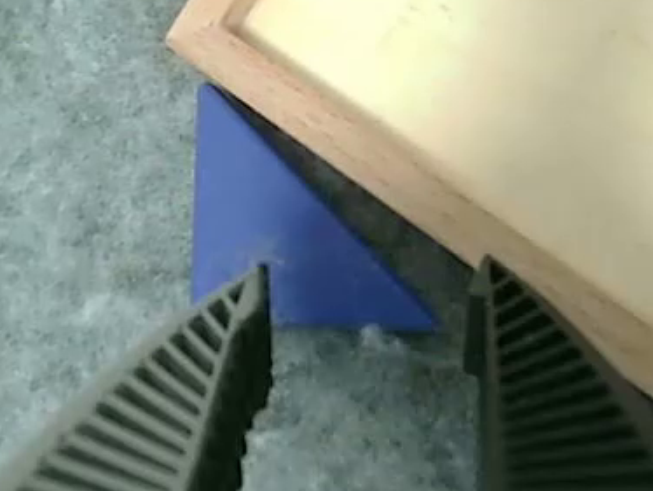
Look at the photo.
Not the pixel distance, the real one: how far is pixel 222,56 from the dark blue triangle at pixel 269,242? 1.5 in
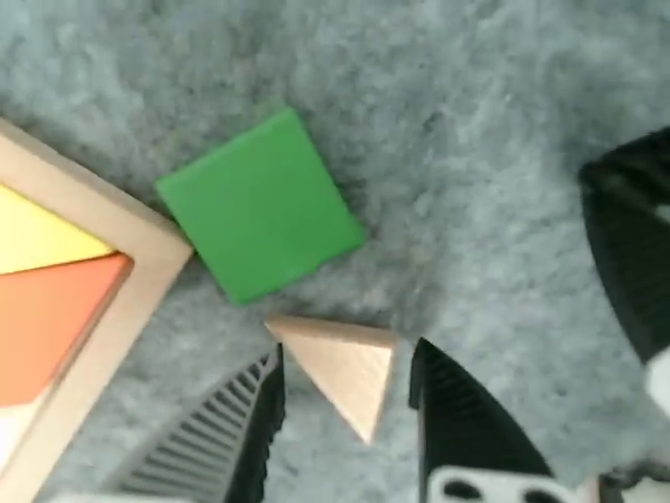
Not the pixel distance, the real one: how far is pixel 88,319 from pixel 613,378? 5.9 in
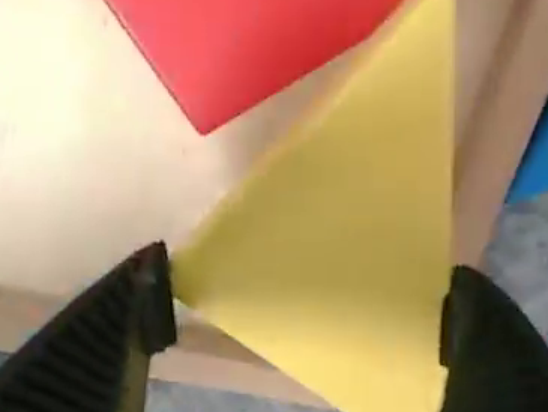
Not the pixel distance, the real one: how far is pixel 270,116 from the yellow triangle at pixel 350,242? 1.3 in
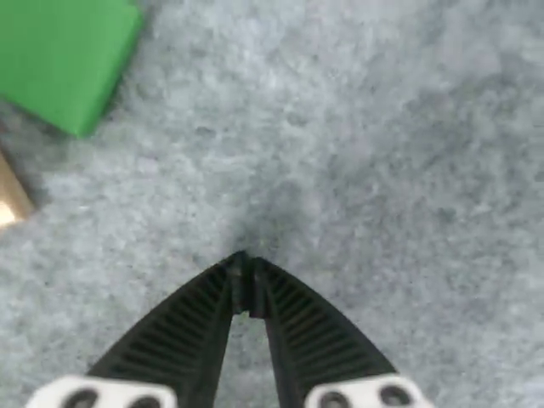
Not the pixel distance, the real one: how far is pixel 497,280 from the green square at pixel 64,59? 5.7 in
